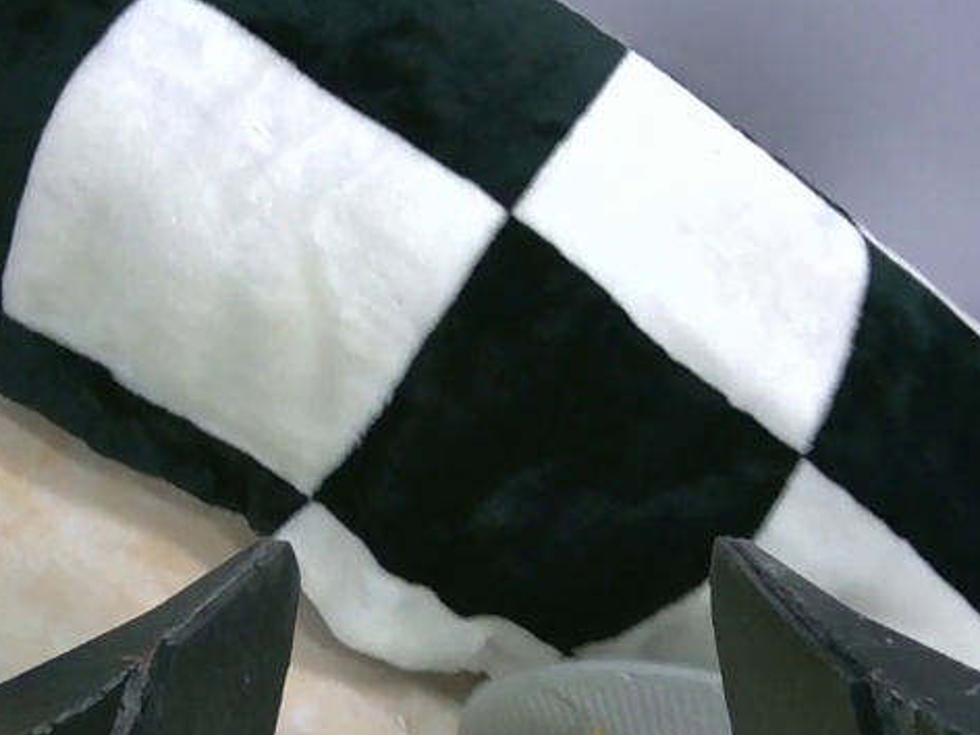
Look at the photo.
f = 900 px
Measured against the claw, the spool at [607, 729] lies right.
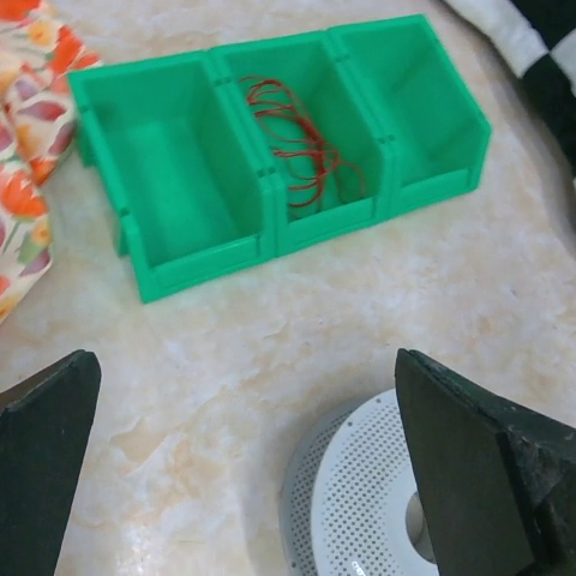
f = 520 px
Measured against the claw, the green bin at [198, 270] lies left.
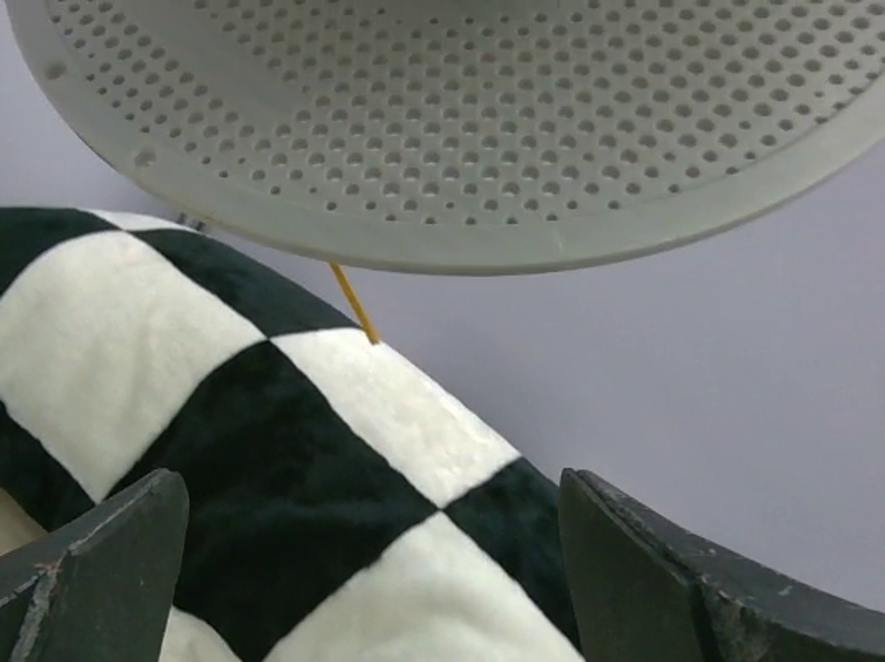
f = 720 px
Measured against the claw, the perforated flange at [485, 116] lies right.
